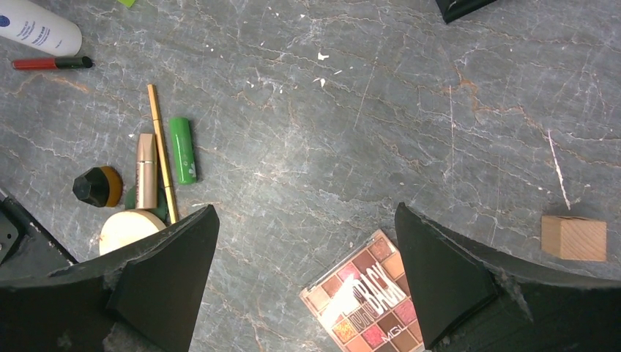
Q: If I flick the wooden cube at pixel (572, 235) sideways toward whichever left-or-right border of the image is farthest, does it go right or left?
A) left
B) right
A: A
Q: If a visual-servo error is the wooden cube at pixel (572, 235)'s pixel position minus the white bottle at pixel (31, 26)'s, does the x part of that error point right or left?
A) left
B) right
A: B
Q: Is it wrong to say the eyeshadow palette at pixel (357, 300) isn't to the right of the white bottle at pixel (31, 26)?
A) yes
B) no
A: A
